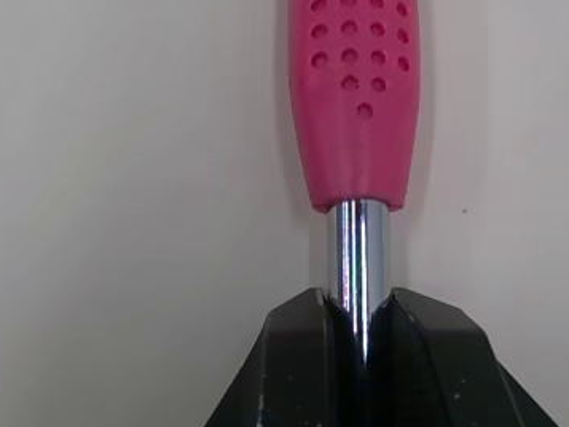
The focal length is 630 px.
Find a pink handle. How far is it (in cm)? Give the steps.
Pixel: (353, 67)
Opposite edges: (290, 41), (416, 41)
Size in the image = 416 - 290 = 126 px
True size: about 2.1 cm
Depth = focal length * true size / size in the image = 630 * 2.1 / 126 = 10.5 cm
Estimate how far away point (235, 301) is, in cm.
10.0
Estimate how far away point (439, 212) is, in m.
0.105
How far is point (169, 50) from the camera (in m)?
0.110
